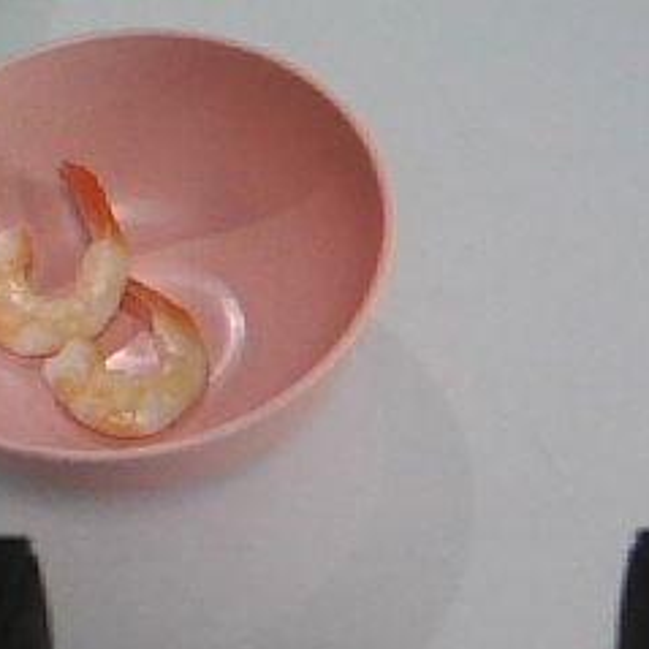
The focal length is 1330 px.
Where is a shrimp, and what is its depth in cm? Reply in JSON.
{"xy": [123, 403], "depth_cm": 35.5}
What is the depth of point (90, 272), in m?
0.372
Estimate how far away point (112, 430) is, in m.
0.350
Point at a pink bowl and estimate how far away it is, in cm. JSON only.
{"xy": [243, 177], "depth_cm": 38.5}
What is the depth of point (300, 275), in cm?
37.0
